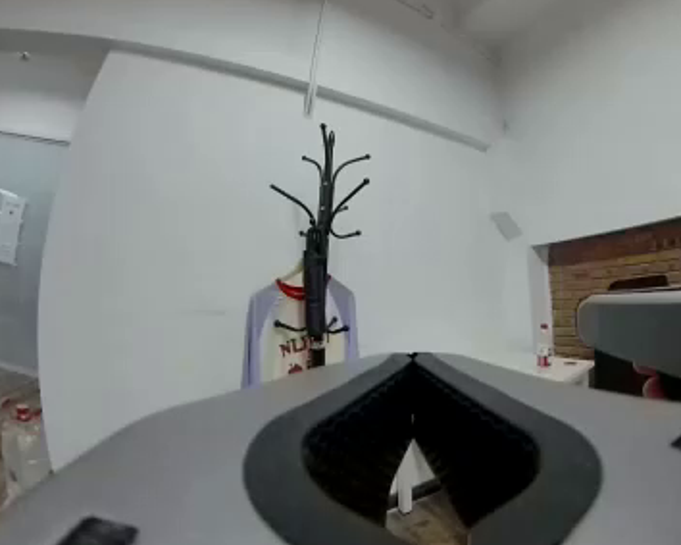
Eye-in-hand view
Which of point (664, 133) or point (260, 22) is the shorter distance from the camera?
[1] point (260, 22) [2] point (664, 133)
2
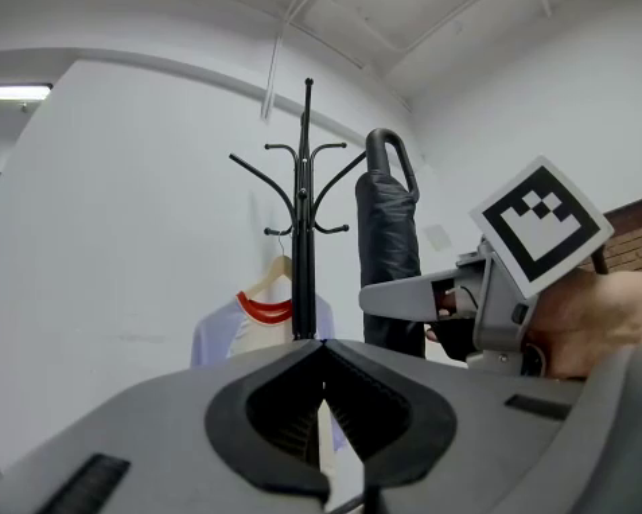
Which of the umbrella at pixel (389, 234) or the stand at pixel (307, 226) is the shorter distance from the camera?
[1] the stand [2] the umbrella
2
